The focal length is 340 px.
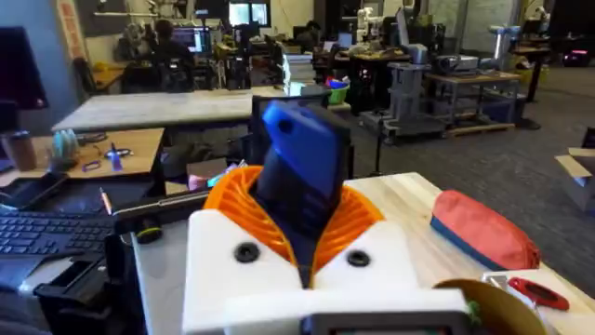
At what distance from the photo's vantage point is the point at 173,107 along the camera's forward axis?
2329 millimetres

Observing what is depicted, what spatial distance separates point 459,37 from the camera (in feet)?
13.691

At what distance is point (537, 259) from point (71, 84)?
10.056 feet

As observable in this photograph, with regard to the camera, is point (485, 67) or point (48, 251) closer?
point (48, 251)

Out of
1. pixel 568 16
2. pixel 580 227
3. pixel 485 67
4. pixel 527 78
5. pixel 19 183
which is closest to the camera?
pixel 19 183

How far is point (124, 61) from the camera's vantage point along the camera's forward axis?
456.5 cm

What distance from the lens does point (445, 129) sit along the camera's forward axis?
11.275 ft

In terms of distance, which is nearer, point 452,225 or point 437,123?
point 452,225

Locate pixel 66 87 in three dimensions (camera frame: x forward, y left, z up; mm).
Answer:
(2602, 1800, 571)

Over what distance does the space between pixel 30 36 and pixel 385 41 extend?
282.5 cm

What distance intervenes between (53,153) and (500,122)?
3910 mm

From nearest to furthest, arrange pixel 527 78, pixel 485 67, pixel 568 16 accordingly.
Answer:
pixel 485 67 < pixel 527 78 < pixel 568 16

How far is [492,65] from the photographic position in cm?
319.7

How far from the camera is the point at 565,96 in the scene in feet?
16.023

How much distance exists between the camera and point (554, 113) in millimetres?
4328

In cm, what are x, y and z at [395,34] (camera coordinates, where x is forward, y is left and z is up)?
(303.8, -83.9, 114.0)

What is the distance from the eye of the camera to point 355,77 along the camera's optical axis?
3.397m

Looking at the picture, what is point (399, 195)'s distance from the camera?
0.941 metres

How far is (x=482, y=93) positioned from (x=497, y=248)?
10.678 ft

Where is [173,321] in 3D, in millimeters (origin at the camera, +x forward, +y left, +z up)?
(274, 103, -128)

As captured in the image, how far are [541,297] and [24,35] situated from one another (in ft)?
6.436

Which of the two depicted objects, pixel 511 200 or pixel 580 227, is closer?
pixel 580 227

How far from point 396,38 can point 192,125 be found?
198.6 cm
